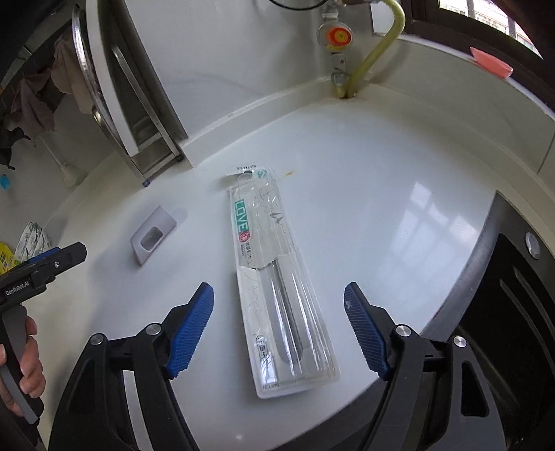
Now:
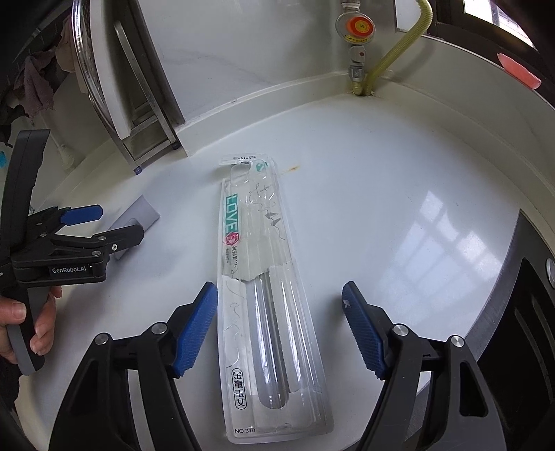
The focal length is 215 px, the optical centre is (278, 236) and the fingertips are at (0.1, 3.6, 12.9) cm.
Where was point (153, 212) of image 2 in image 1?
[171, 219]
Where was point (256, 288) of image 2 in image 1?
[268, 273]
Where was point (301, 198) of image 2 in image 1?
[299, 198]
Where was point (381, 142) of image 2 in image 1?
[366, 143]
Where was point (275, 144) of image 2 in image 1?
[272, 152]
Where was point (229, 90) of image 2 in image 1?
[226, 105]
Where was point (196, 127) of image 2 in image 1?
[199, 141]
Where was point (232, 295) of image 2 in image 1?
[250, 280]
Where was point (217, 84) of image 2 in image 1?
[214, 100]
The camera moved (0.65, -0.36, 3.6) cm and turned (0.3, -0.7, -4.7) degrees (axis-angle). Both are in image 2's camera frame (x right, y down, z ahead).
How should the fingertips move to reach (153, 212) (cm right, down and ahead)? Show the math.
In image 1: (171, 219)
Lens distortion: too large to triangulate
Depth ≈ 17.8 cm
Right of the camera ≈ -11.9 cm
Down from the camera ≈ -2.3 cm
From the fingertips = (right, down, depth) - fingertips = (-11.9, -2.3, 17.8) - (0.1, 3.6, 12.9) = (-12.0, -5.9, 4.9) cm
Between the fingers? no
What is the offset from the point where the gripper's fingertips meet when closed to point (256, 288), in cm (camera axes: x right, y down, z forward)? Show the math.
In image 1: (268, 273)
Lens distortion: small
With the camera's turn undone = (268, 273) rotated by (-0.3, 0.7, 4.7) degrees = (268, 273)
Disparity in y = 273 - 288 = -15 px
Pixels from centre = 273 - 236 = 37 px
Depth = (focal length × move down - pixels from centre × move ahead) / disparity = (215 × (-0.36) - 37 × 3.6) / (-15) = (-77.4 - 133.2) / (-15) = -210.6 / (-15) = 14.0 cm
Right of the camera = (x - centre x) × depth / focal length = (256 - 278) × 14.0 / 215 = -1.4 cm
Down from the camera = (y - centre y) × depth / focal length = (288 - 236) × 14.0 / 215 = 3.4 cm
From the fingertips = (right, down, depth) - fingertips = (-1.4, 3.4, 14.0) - (0.1, 3.6, 12.9) = (-1.5, -0.2, 1.1) cm
Between the fingers? maybe
